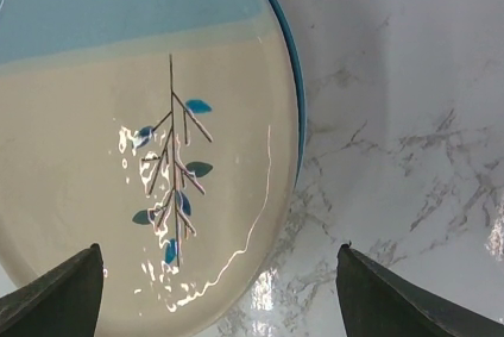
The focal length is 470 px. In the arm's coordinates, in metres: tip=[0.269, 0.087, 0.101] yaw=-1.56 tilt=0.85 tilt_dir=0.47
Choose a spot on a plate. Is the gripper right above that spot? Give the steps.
Plate: pixel (130, 110)
Where the gripper would land: (264, 236)
Gap right in the picture ≈ -0.066 m
Gap up in the picture ≈ 0.051 m
Picture right, in the arm's axes = (cos(yaw), sin(yaw)) = (cos(-1.56), sin(-1.56)) = (0.011, -1.000)
Picture up, in the arm's axes = (-sin(yaw), cos(yaw)) = (1.000, 0.011)
Move = gap right × picture right + gap up × picture up = -0.066 × (0.011, -1.000) + 0.051 × (1.000, 0.011) = (0.050, 0.067) m
Goal = tip + move = (0.269, 0.087) + (0.050, 0.067) = (0.319, 0.154) m
Length of the move = √(0.050² + 0.067²) = 0.084 m
Lined up (within 0.02 m)? 0.084 ≥ 0.02, so no
